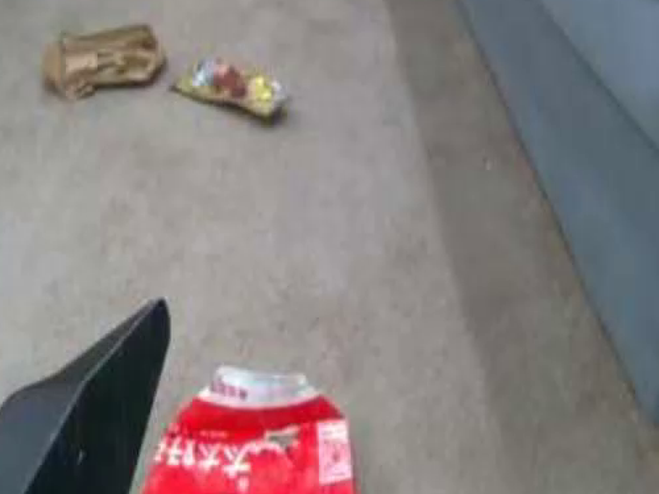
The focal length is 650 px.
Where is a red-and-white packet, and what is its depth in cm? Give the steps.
Location: (252, 461)
Edge pixels: (157, 450), (351, 458)
Span in the image = √((351 - 157)² + (458 - 450)²) = 194 px
Physical span ≈ 15.0 cm
Distance from the camera = focal length × physical span / span in the image = 650 × 15.0 / 194 = 50.3 cm
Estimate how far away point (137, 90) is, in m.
0.966
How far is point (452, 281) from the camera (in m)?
0.659
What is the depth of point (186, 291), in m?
0.658
